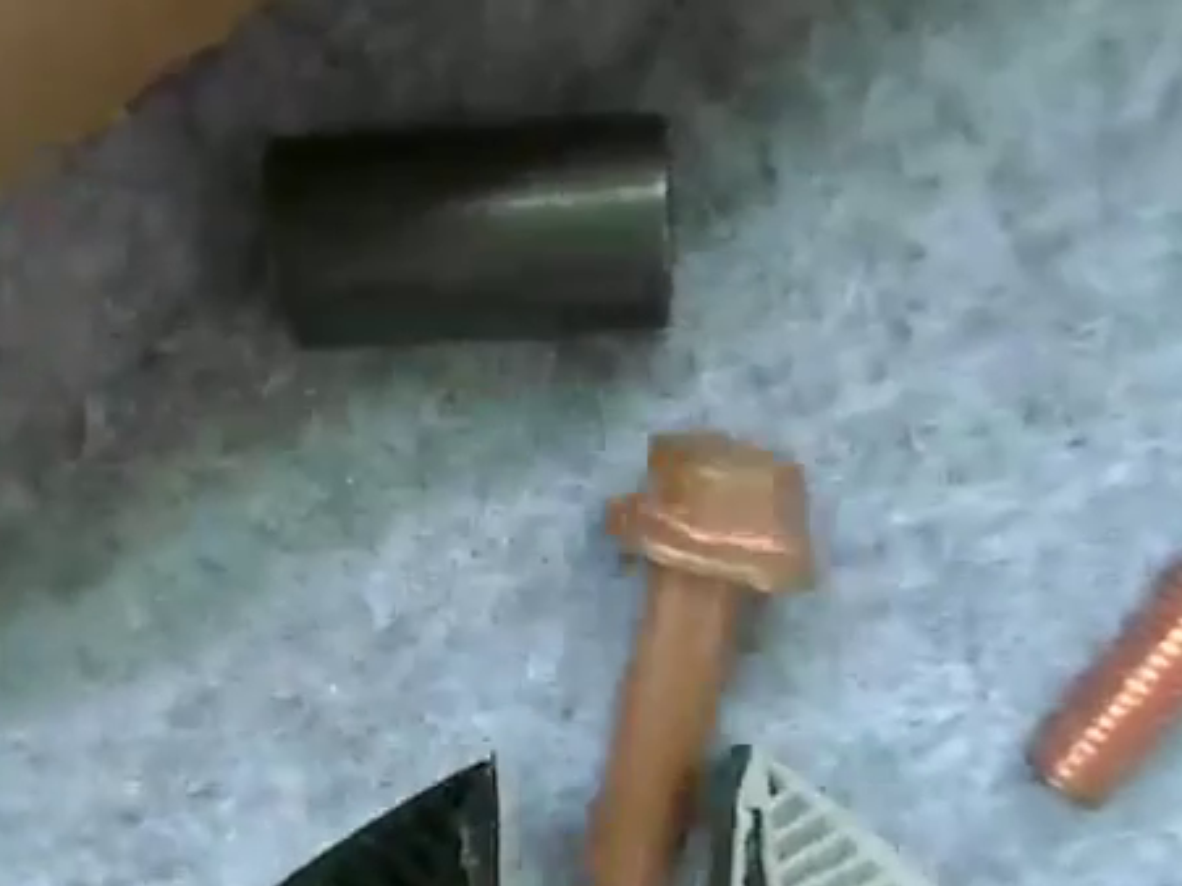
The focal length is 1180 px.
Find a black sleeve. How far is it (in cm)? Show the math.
Pixel: (473, 226)
Edges: (264, 241), (669, 221)
Apparent span = sqrt((669 - 264)^2 + (241 - 221)^2) = 405 px
Physical span: about 3.1 cm
Depth = focal length * physical span / apparent span = 1180 * 3.1 / 405 = 9.0 cm
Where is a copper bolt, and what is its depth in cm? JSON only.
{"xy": [656, 751], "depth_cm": 11.1}
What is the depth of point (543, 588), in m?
0.114
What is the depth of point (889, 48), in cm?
9.9
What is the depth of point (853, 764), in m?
0.119
